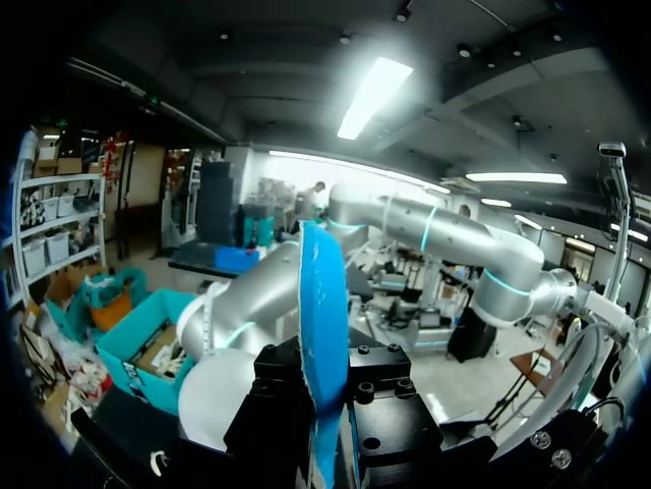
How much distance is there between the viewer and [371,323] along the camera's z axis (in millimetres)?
2249

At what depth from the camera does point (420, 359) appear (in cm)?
178.9

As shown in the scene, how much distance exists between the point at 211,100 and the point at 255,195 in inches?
102.05

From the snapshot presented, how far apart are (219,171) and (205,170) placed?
12.9 cm

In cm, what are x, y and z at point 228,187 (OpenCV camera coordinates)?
(-83.9, -50.8, 155.7)

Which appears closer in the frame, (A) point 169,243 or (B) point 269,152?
(A) point 169,243

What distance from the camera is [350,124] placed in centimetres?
232.4

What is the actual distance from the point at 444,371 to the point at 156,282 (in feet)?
11.43

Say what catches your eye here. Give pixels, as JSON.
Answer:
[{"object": "insole", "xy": [323, 347]}]

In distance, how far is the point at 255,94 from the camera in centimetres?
282.7

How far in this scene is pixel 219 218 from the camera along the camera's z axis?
1.60m

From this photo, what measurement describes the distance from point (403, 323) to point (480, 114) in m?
2.85

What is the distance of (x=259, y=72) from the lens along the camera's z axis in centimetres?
212.8

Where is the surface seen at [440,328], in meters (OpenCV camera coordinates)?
(1.098, 0.783, 1.863)

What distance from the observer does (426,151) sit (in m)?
4.05

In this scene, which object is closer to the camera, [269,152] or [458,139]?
[458,139]

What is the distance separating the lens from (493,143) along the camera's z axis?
2432 millimetres

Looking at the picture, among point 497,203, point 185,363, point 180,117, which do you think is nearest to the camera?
point 185,363
